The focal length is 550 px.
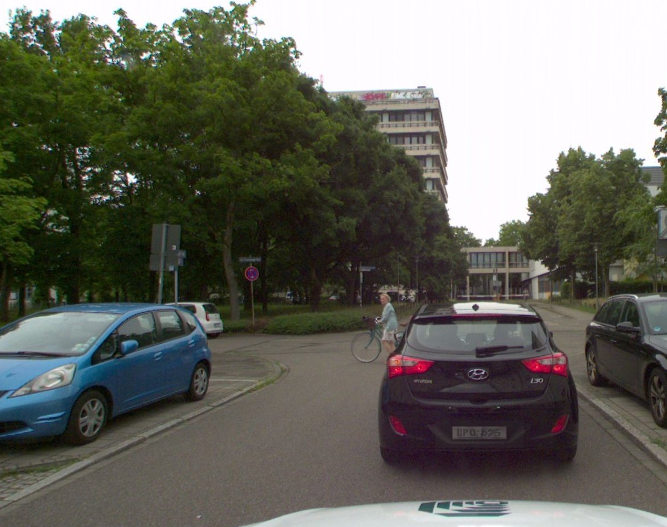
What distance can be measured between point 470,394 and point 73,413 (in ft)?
14.5

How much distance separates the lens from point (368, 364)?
12.5 m

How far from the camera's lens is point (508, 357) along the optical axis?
14.1ft

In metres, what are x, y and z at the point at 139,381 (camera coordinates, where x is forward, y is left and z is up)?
(7.66, 2.36, -1.50)

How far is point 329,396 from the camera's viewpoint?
8.80 metres

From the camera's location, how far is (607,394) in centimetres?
707

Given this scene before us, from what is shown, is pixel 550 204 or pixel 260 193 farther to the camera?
pixel 550 204

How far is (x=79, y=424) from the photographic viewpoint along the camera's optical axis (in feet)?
21.6

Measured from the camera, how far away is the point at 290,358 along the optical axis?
15.1 metres

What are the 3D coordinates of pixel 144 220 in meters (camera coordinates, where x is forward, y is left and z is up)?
(31.64, 9.33, 2.13)

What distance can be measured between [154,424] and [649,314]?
6.88m

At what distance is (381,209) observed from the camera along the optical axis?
29172mm

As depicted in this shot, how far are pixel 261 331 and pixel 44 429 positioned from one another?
18.7m

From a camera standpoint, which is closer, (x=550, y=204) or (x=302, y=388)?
(x=302, y=388)

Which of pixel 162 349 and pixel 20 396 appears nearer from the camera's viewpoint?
pixel 20 396

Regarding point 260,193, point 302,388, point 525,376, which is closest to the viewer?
point 525,376

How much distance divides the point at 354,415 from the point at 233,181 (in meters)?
18.0

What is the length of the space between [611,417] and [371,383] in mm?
4630

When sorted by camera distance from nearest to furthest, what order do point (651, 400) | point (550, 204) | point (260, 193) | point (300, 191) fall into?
point (651, 400) → point (260, 193) → point (300, 191) → point (550, 204)

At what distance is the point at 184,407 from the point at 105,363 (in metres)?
1.80

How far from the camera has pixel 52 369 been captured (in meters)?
6.62

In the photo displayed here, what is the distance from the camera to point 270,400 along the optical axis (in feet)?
29.3

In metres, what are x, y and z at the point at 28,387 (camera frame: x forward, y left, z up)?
(6.46, 3.03, -1.28)
